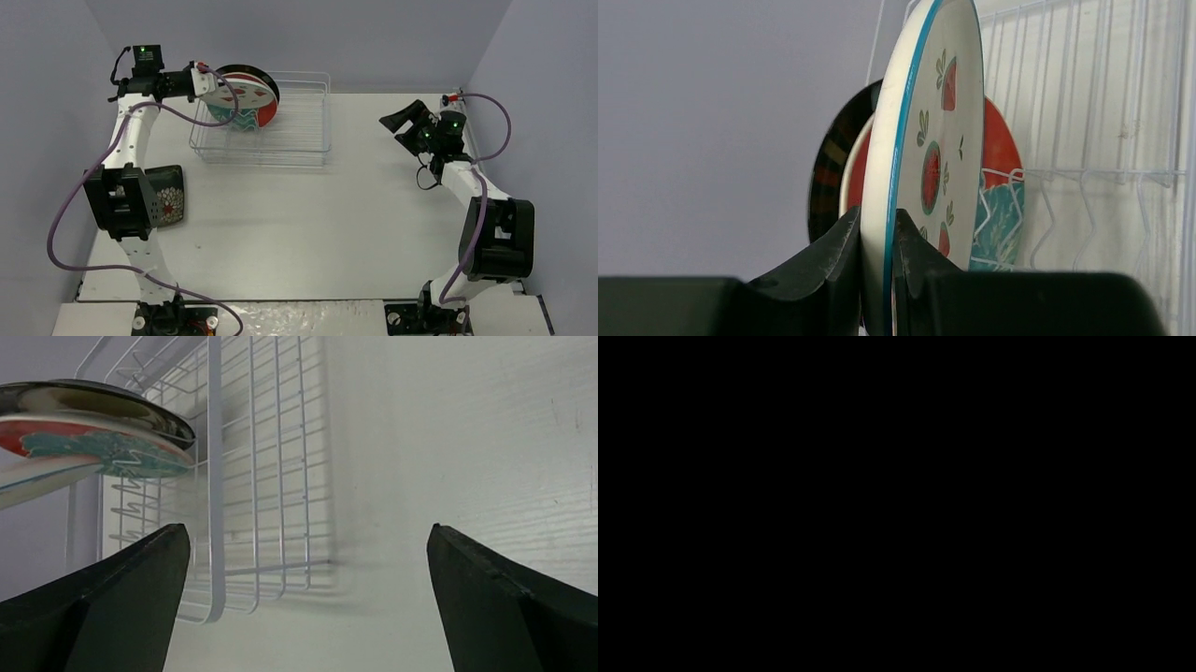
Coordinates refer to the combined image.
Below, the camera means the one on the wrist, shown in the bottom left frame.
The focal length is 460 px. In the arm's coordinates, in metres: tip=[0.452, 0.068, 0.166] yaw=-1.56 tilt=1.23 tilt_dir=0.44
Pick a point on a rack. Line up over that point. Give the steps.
Rack: pixel (251, 425)
Spot straight below the gripper: (529, 540)
Error right in the picture ≈ -0.272 m
Error up in the picture ≈ 0.122 m
Picture right, in the arm's axes = (cos(yaw), sin(yaw)) = (cos(-1.56), sin(-1.56)) = (0.011, -1.000)
Picture up, in the arm's axes = (-sin(yaw), cos(yaw)) = (1.000, 0.011)
Move = error right * picture right + error up * picture up = -0.272 * (0.011, -1.000) + 0.122 * (1.000, 0.011) = (0.119, 0.273) m
Goal = tip + move = (0.452, 0.068) + (0.119, 0.273) = (0.571, 0.341) m
Distance to move = sqrt(0.119^2 + 0.273^2) = 0.298 m
Lined up already (within 0.02 m)? 0.298 >= 0.02, so no
